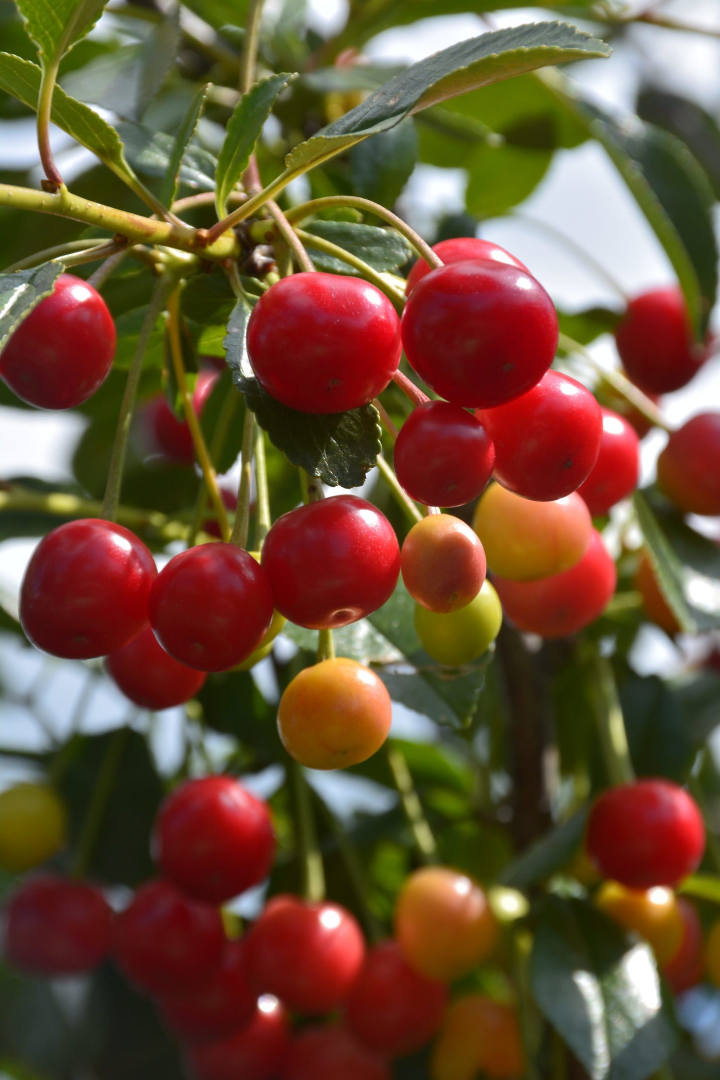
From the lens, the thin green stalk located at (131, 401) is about 203mm away.
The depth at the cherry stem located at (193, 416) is 220mm.
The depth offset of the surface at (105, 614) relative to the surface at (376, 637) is -52mm.
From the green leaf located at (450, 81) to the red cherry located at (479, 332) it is 31mm.
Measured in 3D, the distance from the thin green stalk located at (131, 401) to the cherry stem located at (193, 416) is 18mm.
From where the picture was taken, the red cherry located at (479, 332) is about 180mm away.
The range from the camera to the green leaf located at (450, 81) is 184mm.
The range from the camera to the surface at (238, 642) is 188mm.
